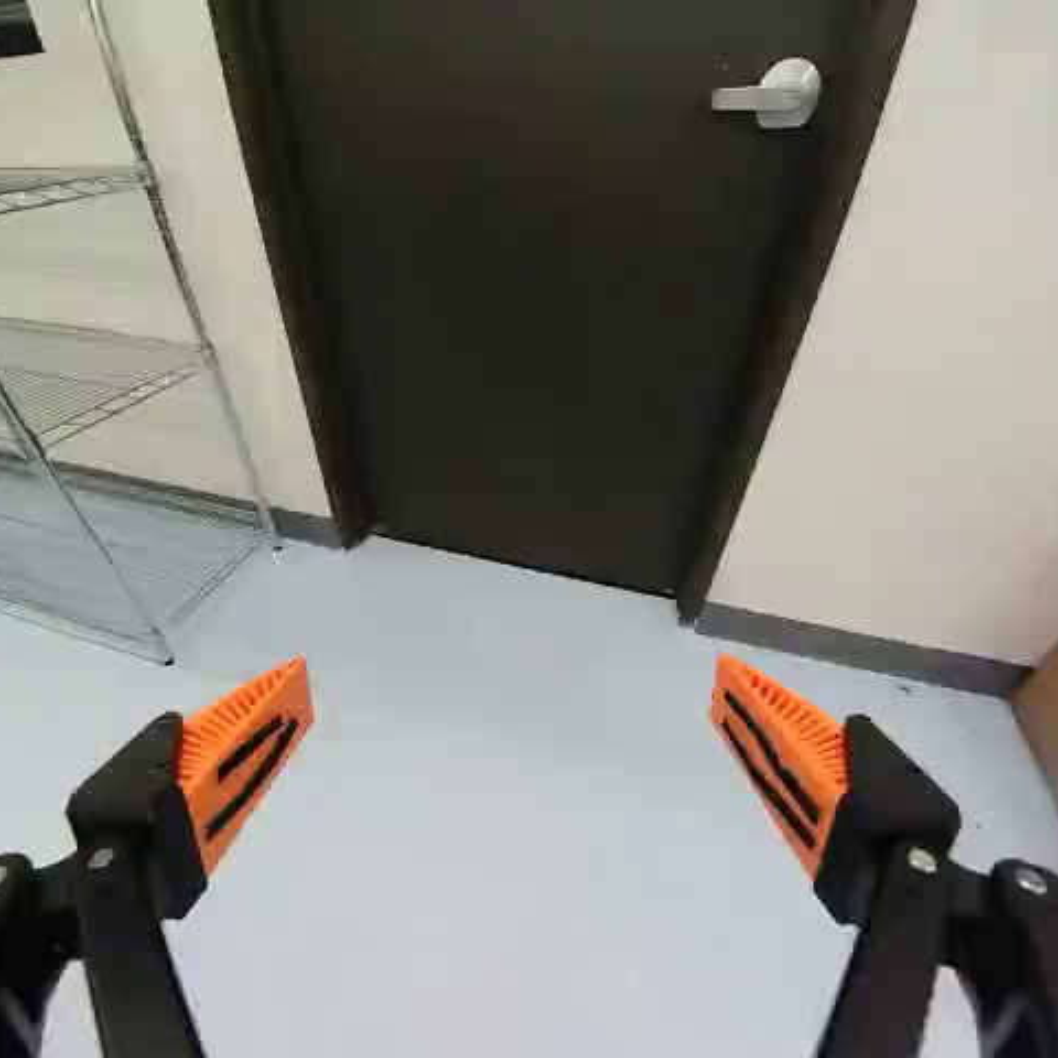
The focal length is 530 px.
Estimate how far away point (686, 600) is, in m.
1.268
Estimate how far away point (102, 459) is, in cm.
155.2
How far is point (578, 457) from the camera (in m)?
1.191
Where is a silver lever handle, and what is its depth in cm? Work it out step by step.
Pixel: (783, 100)
Edge pixels: (761, 79), (782, 127)
Span in the image = sqrt((782 - 761)^2 + (127 - 79)^2) = 52 px
True span ≈ 7.0 cm
Distance = focal length * true span / span in the image = 530 * 7.0 / 52 = 71.3 cm
